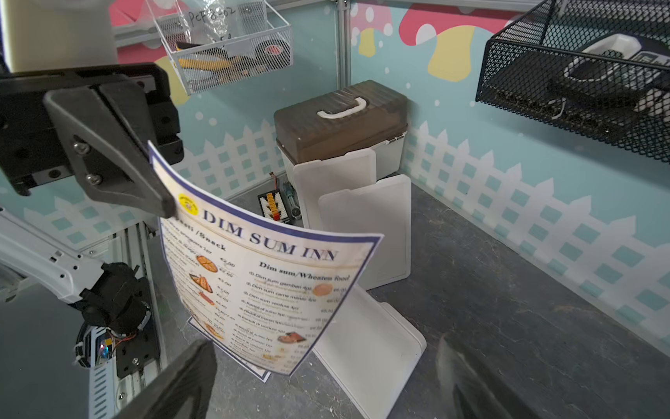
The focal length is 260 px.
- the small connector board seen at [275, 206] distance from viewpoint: 0.721 m
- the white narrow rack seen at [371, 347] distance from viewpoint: 0.359 m
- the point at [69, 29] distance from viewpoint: 0.133 m
